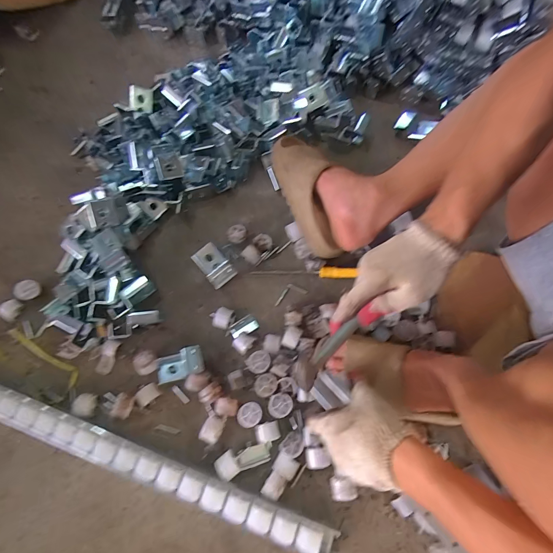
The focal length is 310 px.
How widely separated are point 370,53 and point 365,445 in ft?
2.417

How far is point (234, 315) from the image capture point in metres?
0.568

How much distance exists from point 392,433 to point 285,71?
2.444 feet

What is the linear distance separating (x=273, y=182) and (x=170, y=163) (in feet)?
0.686

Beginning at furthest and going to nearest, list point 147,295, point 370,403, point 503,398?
point 147,295, point 370,403, point 503,398

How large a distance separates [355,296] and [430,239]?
0.322 ft

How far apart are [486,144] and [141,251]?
1.879ft

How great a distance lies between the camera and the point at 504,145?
32.5 cm

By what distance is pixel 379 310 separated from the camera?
1.152 feet

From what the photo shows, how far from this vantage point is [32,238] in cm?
64.9

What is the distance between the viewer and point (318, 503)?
469 millimetres

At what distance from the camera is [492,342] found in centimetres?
52.0

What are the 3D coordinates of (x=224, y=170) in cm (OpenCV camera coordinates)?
(-10.7, -21.8, 64.5)

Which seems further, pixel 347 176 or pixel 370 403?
pixel 347 176

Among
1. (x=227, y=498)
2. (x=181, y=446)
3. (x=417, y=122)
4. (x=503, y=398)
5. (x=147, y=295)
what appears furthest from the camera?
(x=417, y=122)

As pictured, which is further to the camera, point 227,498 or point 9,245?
point 9,245

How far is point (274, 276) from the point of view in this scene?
23.35 inches

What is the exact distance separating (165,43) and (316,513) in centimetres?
110.9

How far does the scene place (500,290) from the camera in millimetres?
551

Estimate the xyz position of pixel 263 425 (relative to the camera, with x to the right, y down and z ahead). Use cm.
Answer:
(-2.0, 23.2, 48.6)

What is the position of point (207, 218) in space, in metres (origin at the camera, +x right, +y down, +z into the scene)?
(-0.141, -0.120, 0.646)

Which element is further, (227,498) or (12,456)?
(12,456)

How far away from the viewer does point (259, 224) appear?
0.645m
